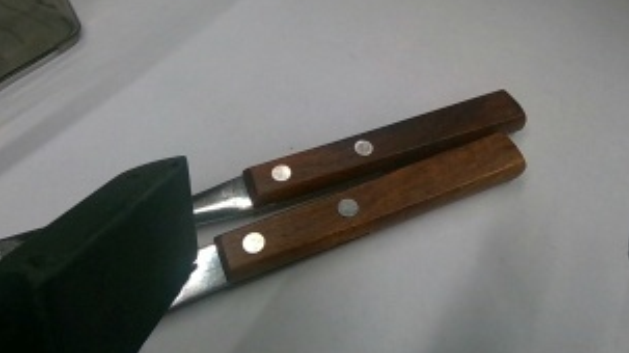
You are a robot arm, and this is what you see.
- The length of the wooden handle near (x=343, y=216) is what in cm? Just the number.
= 9.8
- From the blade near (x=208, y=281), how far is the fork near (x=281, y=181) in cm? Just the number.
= 3.3
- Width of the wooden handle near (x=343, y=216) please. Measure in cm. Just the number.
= 1.4
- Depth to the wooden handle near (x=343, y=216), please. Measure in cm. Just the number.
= 13.0
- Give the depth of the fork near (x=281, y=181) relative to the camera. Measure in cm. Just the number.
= 13.3
